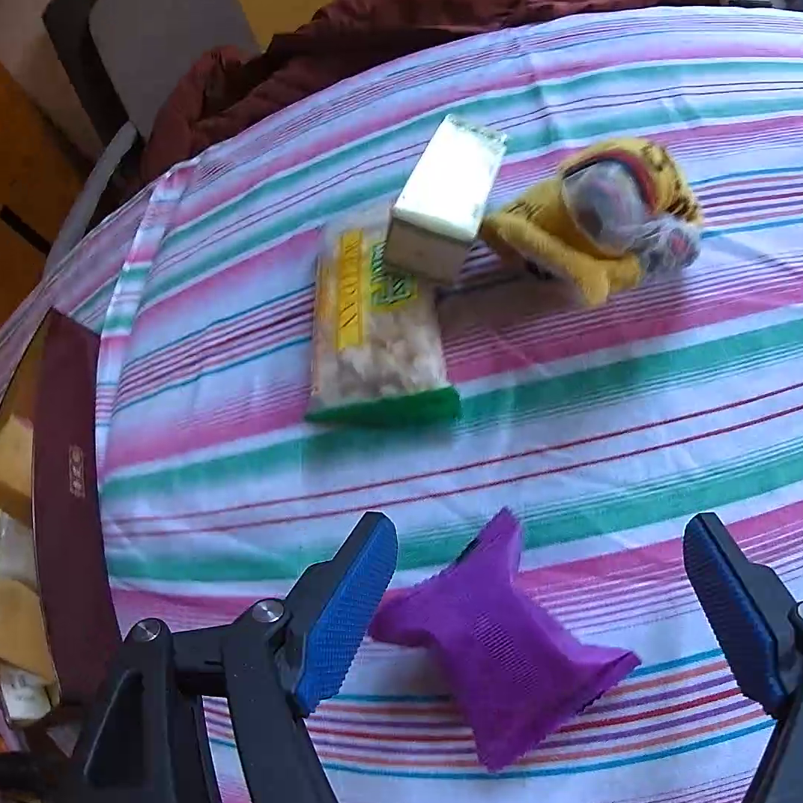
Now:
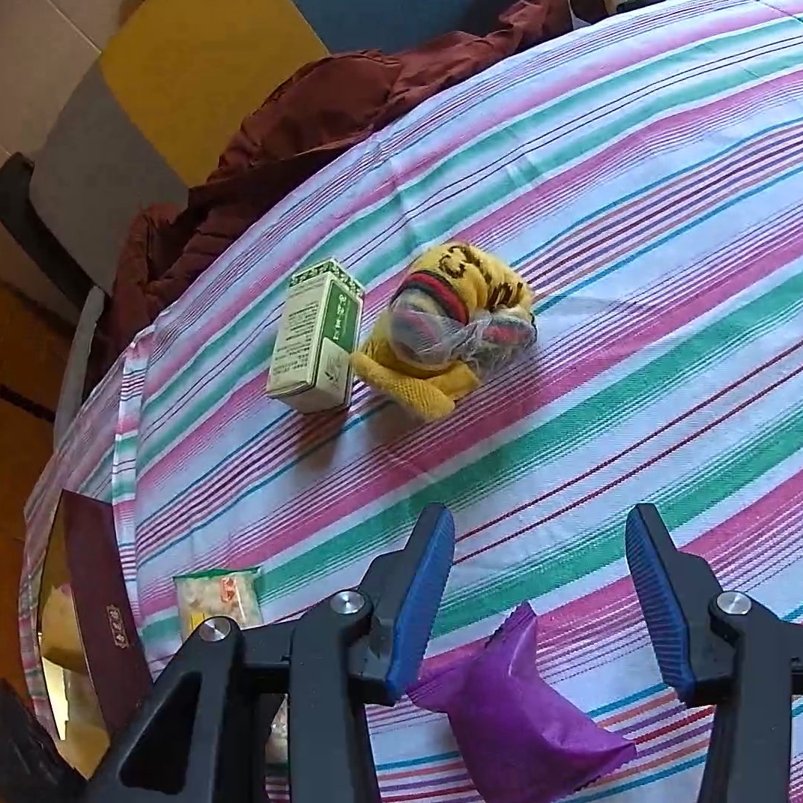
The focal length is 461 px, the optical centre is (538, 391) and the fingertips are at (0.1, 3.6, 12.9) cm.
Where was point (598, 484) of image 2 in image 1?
[731, 420]
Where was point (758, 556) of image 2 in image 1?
out of view
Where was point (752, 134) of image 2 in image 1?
out of view
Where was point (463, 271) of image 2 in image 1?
[662, 168]
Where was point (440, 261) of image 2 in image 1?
[643, 149]
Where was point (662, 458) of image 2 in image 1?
[793, 412]
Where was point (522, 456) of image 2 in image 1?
[657, 373]
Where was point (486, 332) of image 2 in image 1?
[669, 236]
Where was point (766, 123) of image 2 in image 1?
out of view
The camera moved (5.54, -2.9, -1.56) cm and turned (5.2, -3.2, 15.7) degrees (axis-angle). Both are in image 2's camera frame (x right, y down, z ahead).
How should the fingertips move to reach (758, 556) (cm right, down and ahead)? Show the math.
Match in image 1: out of view, so can't triangulate
Estimated depth ≈ 13.0 cm
Right of the camera ≈ 7.1 cm
Down from the camera ≈ 5.4 cm
From the fingertips = (right, down, depth) - fingertips = (7.1, 5.4, 13.0) - (0.1, 3.6, 12.9) = (7.0, 1.8, 0.1) cm
Is that point where the fingertips would close? no
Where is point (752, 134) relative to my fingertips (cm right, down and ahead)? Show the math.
Match in image 1: out of view, so can't triangulate
Estimated depth ≈ 19.3 cm
Right of the camera ≈ 11.1 cm
Down from the camera ≈ -13.3 cm
From the fingertips = (right, down, depth) - fingertips = (11.1, -13.3, 19.3) - (0.1, 3.6, 12.9) = (11.0, -16.9, 6.4) cm
Is that point where the fingertips would close? no
